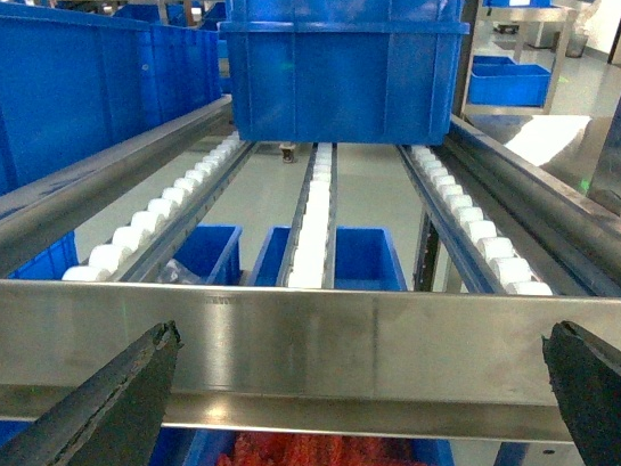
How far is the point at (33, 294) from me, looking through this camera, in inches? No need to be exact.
It's 10 in away.

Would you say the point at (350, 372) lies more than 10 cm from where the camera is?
Yes.

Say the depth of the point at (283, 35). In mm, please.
640 mm from the camera.

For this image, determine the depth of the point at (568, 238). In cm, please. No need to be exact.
Maybe 37 cm.

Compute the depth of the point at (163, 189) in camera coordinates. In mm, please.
About 492 mm from the camera.

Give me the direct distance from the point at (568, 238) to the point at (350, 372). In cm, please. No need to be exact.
Straight line: 23 cm.

